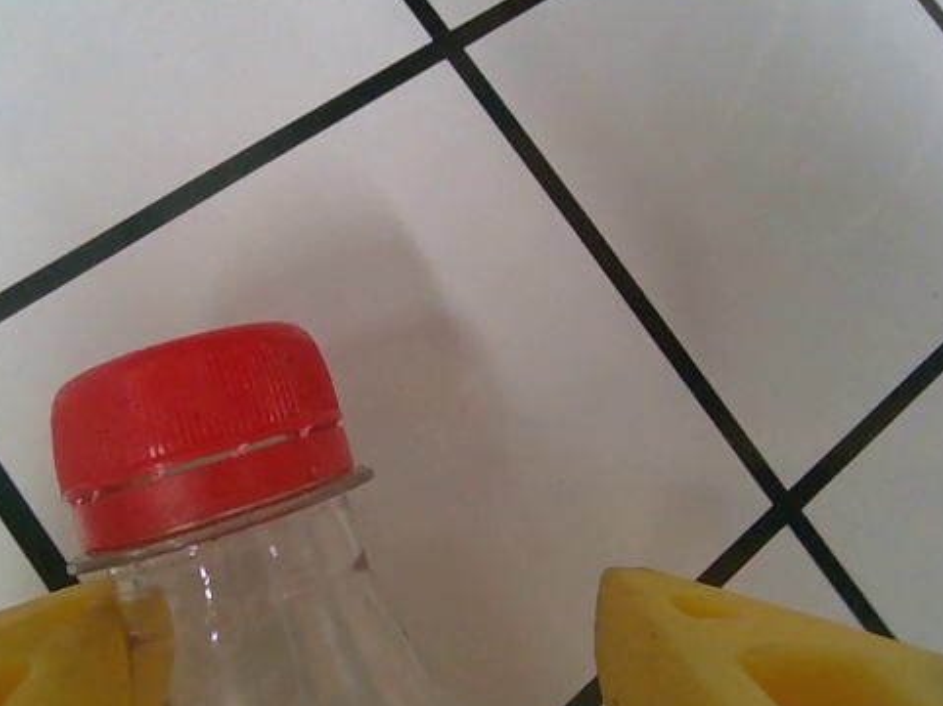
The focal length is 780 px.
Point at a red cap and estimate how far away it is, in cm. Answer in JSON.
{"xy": [194, 431], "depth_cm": 7.5}
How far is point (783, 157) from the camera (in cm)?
14.6
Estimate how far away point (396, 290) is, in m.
0.125
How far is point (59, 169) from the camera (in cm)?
11.8
